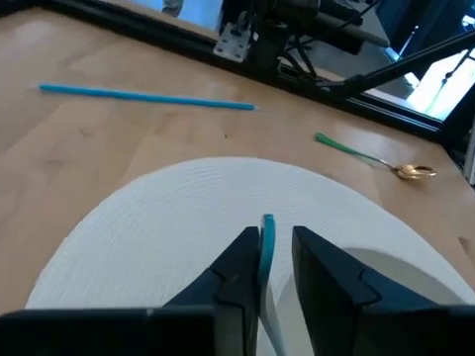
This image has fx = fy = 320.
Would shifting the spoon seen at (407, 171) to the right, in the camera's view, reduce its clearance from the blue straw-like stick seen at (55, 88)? No.
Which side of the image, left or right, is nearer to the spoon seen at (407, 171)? Right.
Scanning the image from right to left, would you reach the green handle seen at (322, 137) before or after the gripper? Before.
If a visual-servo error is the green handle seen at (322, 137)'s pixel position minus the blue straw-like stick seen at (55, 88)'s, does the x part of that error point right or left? Right.
